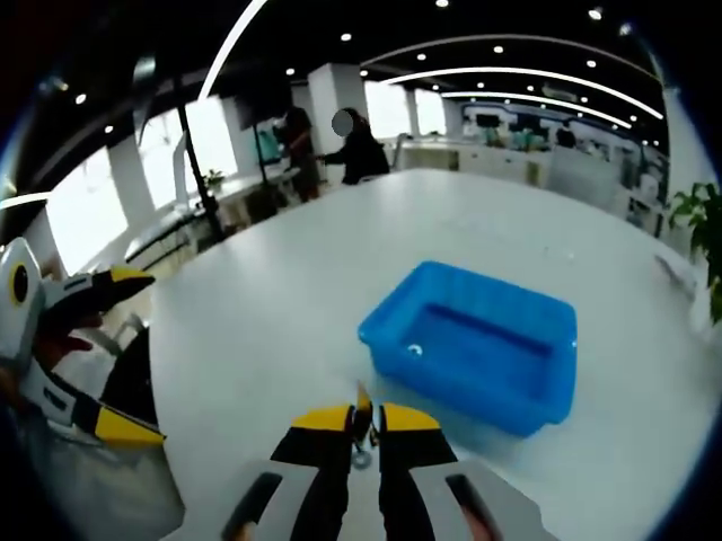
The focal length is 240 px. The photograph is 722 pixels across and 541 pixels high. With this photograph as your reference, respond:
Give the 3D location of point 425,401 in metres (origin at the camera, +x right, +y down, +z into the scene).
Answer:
(0.052, 0.098, 0.181)

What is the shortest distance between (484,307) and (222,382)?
0.967 ft

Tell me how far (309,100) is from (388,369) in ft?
15.249

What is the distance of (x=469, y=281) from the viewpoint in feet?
0.742

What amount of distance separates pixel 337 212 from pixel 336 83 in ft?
11.496

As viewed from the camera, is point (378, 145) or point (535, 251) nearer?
point (535, 251)

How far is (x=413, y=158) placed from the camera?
9.667ft

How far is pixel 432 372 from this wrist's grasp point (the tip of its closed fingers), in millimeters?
52

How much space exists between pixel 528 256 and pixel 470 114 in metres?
5.532

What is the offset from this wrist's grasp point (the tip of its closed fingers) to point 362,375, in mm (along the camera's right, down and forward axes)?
(-6, 22, 88)

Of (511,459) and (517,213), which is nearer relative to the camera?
(511,459)

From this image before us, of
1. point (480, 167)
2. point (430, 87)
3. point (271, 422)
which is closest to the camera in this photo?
point (271, 422)

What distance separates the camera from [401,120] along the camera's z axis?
13.603ft

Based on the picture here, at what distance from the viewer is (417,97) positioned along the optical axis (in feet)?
13.345

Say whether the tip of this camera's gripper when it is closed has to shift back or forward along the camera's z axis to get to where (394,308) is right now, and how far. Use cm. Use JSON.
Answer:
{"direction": "forward", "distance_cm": 9.2}

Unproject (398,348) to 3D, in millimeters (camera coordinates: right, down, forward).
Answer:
(24, 44, 163)

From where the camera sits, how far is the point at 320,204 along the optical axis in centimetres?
70.3

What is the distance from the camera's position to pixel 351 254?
0.408 m

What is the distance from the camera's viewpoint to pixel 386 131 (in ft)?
13.315

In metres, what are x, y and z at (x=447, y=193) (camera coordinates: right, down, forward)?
(0.247, -0.279, 0.645)

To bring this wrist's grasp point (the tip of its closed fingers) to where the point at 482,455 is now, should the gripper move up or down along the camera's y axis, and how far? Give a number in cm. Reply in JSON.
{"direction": "down", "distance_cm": 6.7}

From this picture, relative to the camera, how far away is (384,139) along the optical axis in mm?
3989

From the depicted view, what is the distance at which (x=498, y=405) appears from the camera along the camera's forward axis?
0.132 metres

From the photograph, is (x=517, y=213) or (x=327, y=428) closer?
(x=327, y=428)

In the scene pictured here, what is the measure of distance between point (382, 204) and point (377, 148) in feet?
4.371

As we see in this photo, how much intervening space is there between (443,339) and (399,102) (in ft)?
17.944

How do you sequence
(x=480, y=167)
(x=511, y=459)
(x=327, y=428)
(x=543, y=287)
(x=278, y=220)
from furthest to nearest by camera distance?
(x=480, y=167) → (x=278, y=220) → (x=543, y=287) → (x=511, y=459) → (x=327, y=428)
